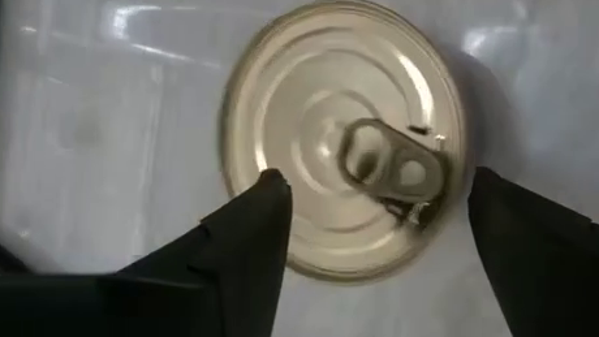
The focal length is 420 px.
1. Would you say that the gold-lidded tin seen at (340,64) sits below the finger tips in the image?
No.
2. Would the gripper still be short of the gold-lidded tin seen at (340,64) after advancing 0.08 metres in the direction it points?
No.
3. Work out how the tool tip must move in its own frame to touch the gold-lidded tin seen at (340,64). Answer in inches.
Left 0.4 inches, up 0.9 inches and forward 2.0 inches.
